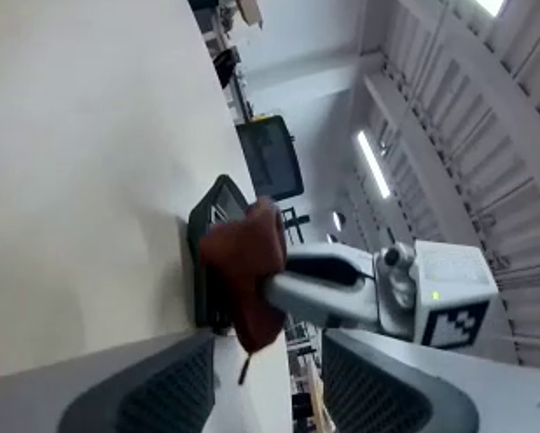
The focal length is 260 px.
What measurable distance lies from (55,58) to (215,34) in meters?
2.50

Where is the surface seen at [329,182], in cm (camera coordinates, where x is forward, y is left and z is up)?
(485.9, -111.8, 63.9)

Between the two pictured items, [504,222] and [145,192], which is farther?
[504,222]

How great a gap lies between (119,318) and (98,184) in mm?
73

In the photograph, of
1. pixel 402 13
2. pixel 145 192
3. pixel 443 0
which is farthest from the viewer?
pixel 402 13

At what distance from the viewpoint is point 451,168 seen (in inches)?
114.44

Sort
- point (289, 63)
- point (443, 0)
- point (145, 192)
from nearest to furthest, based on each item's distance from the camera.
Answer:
point (145, 192) < point (443, 0) < point (289, 63)

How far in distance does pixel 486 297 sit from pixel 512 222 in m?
3.04

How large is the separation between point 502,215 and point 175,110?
3235 millimetres

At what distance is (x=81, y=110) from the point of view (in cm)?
12.5

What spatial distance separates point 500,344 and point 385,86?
3.77 metres

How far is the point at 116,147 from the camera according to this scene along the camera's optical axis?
156 millimetres

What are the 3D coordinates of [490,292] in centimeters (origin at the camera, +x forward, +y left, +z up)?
(16.3, -16.6, -5.9)

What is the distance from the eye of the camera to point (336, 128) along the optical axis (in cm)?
467.1

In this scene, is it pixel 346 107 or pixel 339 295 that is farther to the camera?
pixel 346 107

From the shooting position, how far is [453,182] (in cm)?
292.4

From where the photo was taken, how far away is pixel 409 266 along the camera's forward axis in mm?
220

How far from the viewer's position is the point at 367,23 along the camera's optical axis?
2.98 metres

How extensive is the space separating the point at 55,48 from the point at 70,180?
7.8 centimetres

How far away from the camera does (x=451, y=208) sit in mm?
2842

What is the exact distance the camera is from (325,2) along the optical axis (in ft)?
8.79

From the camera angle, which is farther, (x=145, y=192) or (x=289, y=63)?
(x=289, y=63)

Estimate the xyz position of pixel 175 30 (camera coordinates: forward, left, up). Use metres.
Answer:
(0.368, 0.158, 0.309)
